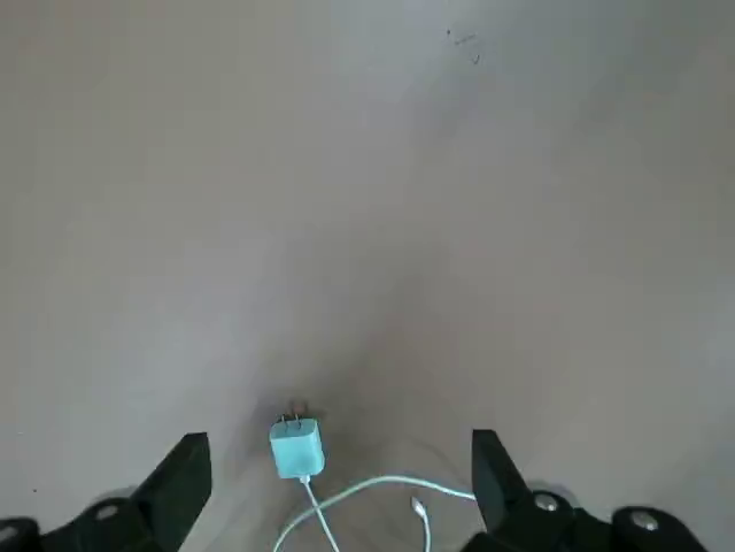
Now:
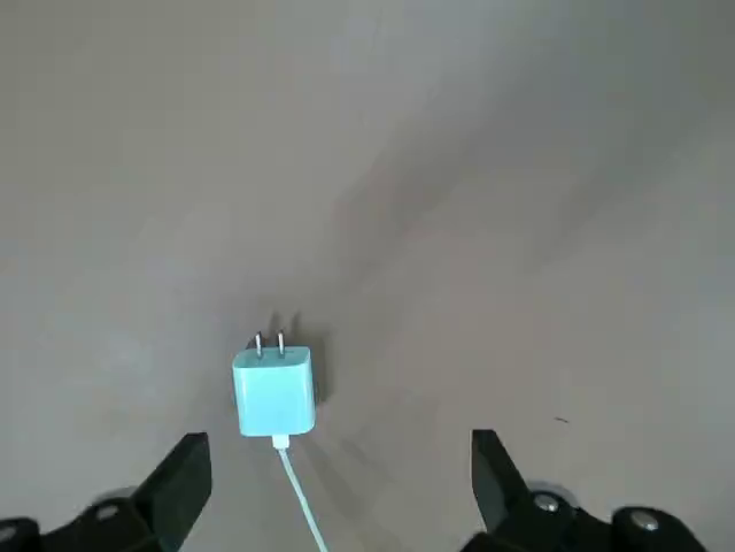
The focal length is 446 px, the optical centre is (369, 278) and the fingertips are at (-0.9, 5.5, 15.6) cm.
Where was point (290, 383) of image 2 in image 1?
[305, 444]
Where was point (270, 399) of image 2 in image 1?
[295, 453]
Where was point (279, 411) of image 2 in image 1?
[302, 460]
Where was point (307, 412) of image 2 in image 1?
[319, 458]
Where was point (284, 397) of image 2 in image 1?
[304, 451]
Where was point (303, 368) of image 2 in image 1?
[313, 434]
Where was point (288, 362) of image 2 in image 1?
[304, 431]
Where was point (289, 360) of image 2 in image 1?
[305, 429]
